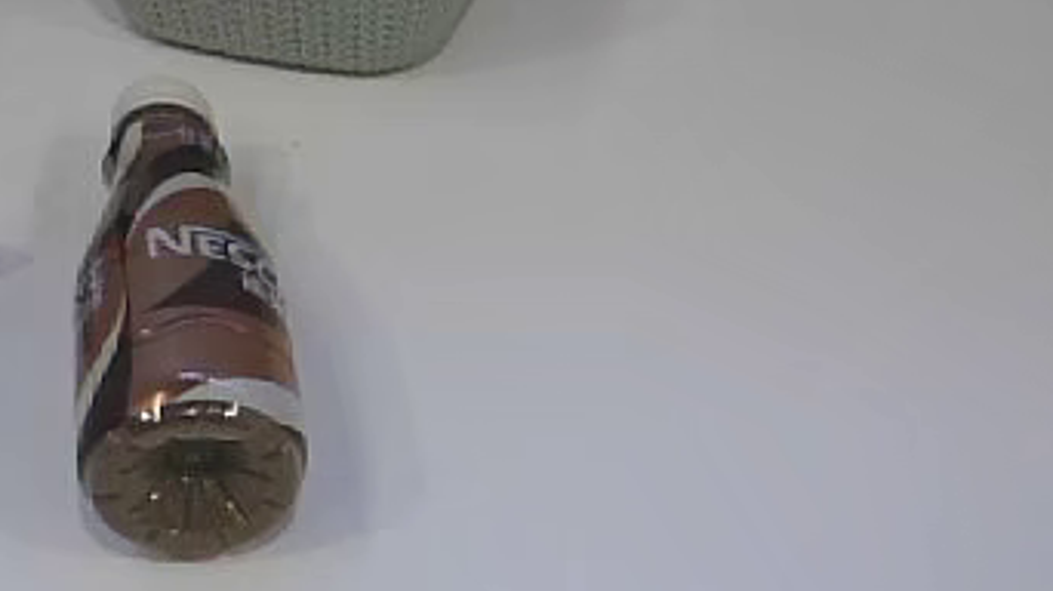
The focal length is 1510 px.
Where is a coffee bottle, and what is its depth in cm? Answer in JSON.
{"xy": [192, 432], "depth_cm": 36.6}
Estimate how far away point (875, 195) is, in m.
0.517
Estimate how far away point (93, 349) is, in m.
0.385
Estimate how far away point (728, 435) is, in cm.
44.4
